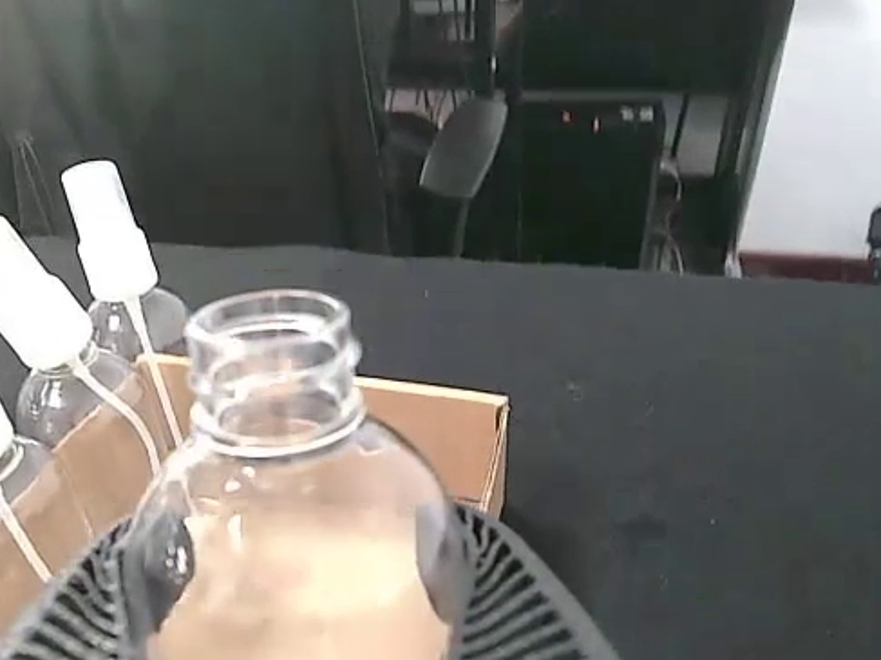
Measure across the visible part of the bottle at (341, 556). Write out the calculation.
Actual size ≈ 4.5 cm
Endpoints: (125, 556), (462, 556)
Apparent size = 462 - 125 = 337 px
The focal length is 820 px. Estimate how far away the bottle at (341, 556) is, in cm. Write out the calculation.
Distance from the camera = focal length · actual size / apparent size = 820 · 4.5 / 337 = 10.9 cm
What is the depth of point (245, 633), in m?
0.10
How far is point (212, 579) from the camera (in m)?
0.10
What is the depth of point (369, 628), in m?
0.10
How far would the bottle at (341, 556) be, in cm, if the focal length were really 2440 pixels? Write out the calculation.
Distance from the camera = focal length · actual size / apparent size = 2440 · 4.5 / 337 = 32.6 cm
